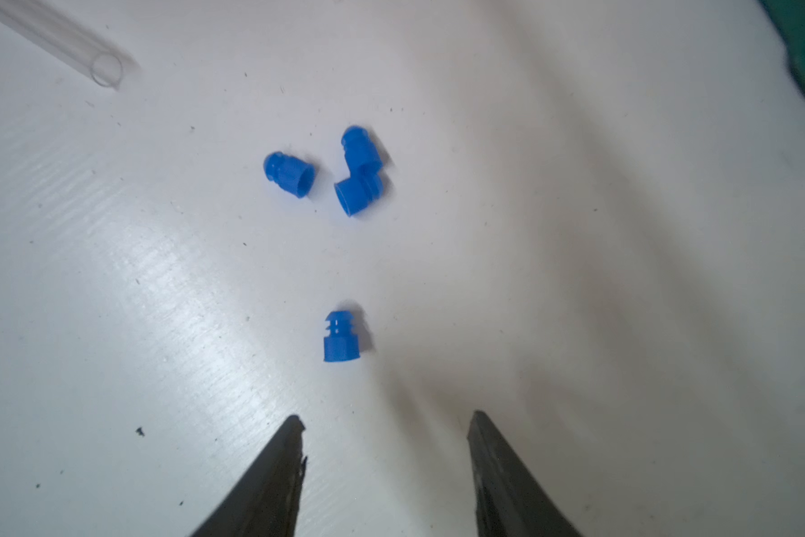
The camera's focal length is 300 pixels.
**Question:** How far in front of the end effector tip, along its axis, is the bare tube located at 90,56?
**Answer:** Approx. 11.8 cm.

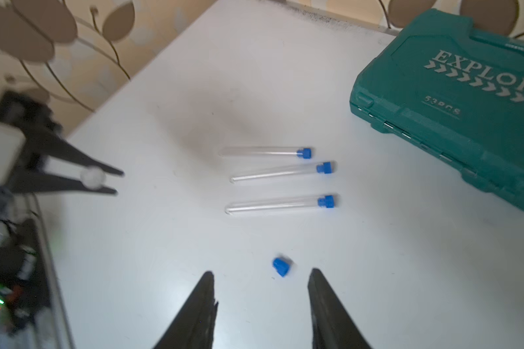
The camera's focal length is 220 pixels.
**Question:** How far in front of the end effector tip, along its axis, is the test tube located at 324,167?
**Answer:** Approx. 23.6 cm.

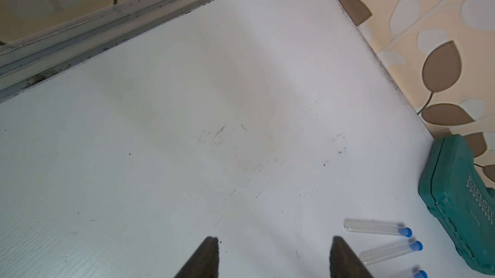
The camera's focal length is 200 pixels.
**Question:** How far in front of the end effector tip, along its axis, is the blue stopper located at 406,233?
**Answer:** Approx. 19.5 cm.

